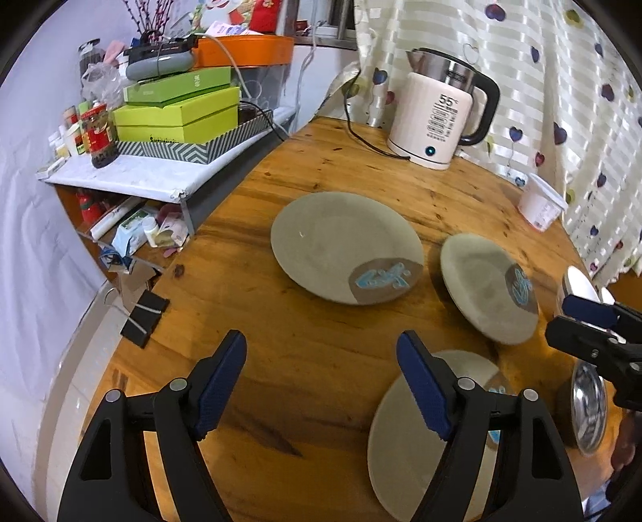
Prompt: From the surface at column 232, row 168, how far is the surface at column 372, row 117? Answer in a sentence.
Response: In the real scene, the surface at column 232, row 168 and the surface at column 372, row 117 are separated by 0.379 meters, point to point.

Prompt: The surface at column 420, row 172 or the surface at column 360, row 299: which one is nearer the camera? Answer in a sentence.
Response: Between the surface at column 420, row 172 and the surface at column 360, row 299, the lens is nearest to the surface at column 360, row 299.

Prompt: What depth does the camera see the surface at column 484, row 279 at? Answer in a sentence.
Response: The scene depth at the surface at column 484, row 279 is 0.236 meters.

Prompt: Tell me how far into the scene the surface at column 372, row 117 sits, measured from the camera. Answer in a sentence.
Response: From the viewpoint of this photo, the surface at column 372, row 117 is 0.536 meters away.

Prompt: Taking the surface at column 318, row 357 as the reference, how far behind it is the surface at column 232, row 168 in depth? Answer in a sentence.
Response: The extra depth of the surface at column 232, row 168 over the surface at column 318, row 357 is 0.238 meters.

